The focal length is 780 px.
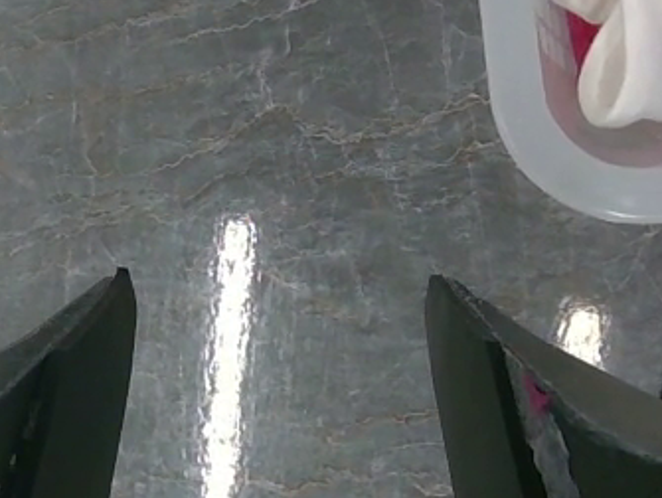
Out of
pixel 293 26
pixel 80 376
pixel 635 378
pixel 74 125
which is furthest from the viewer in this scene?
pixel 74 125

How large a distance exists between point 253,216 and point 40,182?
106 mm

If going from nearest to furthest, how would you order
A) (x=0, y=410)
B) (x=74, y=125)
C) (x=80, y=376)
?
(x=0, y=410)
(x=80, y=376)
(x=74, y=125)

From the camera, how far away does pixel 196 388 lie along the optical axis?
13.39 inches

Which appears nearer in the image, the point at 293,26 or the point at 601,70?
the point at 601,70

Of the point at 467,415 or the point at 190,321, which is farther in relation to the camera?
the point at 190,321

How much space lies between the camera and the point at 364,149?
32.0cm

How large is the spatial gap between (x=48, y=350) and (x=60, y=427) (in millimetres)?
10

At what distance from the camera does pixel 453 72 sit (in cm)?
31.2

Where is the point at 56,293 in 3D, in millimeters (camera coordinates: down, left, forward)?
(20, 127, 353)

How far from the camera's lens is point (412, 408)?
0.321 m

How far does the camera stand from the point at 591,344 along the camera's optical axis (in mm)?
305

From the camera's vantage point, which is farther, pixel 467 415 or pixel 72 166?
pixel 72 166

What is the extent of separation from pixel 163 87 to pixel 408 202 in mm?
121

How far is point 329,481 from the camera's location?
329mm

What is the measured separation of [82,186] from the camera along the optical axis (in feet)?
1.142

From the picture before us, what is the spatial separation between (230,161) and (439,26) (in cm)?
10.5

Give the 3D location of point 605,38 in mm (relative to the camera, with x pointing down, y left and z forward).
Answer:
(-59, -77, 216)

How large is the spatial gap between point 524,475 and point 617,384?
0.016 m

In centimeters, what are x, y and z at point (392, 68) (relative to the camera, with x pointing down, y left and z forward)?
(-7.5, -2.5, 31.7)

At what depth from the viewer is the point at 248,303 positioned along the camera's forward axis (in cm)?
33.3

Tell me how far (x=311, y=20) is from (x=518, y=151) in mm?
148

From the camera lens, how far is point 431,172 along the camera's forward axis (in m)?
0.315
